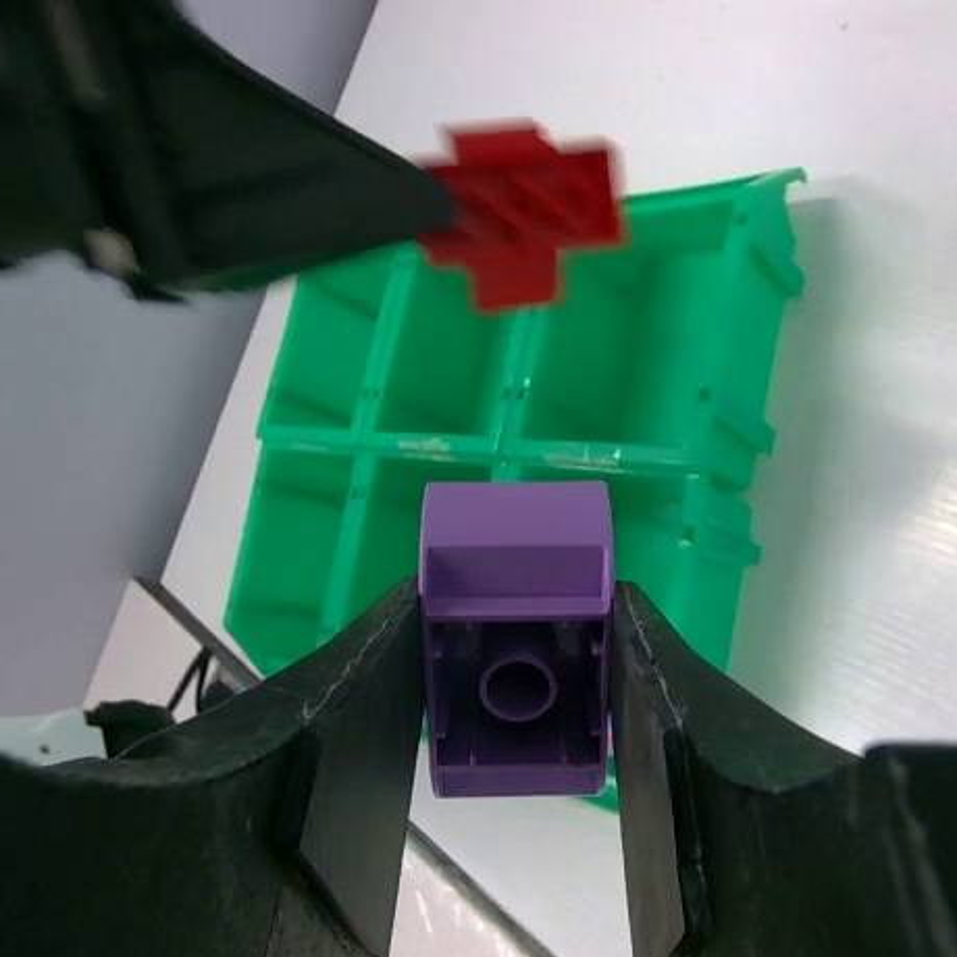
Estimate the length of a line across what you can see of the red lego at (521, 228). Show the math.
Physical span ≈ 5.7 cm
Opposite edges: (513, 125), (528, 304)
Span in pixels = √((528 − 513)² + (304 − 125)²) = 180 px
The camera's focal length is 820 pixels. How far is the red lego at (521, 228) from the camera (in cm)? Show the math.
Distance from the camera = focal length × physical span / span in pixels = 820 × 5.7 / 180 = 26.0 cm
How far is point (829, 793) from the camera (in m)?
0.040
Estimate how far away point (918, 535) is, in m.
0.386
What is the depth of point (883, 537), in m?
0.395
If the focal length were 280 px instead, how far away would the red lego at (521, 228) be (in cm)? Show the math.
Distance from the camera = focal length × physical span / span in pixels = 280 × 5.7 / 180 = 8.9 cm
